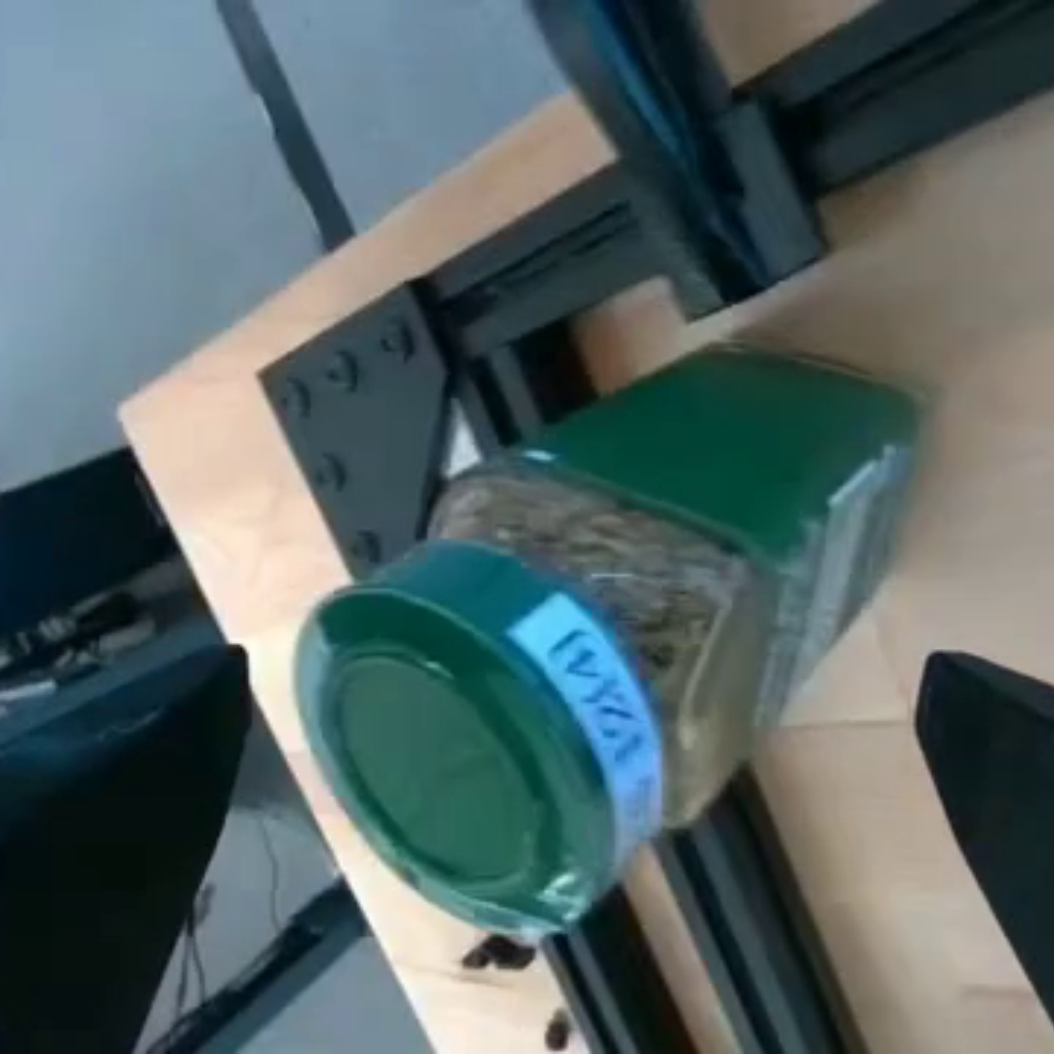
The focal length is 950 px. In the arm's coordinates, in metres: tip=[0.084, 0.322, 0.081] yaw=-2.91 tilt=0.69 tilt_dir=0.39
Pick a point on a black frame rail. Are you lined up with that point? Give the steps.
Black frame rail: pixel (712, 177)
Spot straight below the gripper: (570, 702)
Offset right in the image ≈ -0.021 m, ignoring height (the point only appears right of the landing spot because of the viewpoint)
Offset up in the image ≈ 0.051 m
Image right, in the arm's axes = (cos(yaw), sin(yaw)) = (cos(-2.91), sin(-2.91)) = (-0.973, -0.230)
Image up, in the arm's axes = (-sin(yaw), cos(yaw)) = (0.230, -0.973)
Move = offset right × image right + offset up × image up = -0.021 × (-0.973, -0.230) + 0.051 × (0.230, -0.973) = (0.032, -0.045) m
Goal = tip + move = (0.084, 0.322) + (0.032, -0.045) = (0.116, 0.277) m
Length of the move = √(0.032² + (-0.045)²) = 0.055 m
Lined up (within 0.02 m)? 0.055 ≥ 0.02, so no
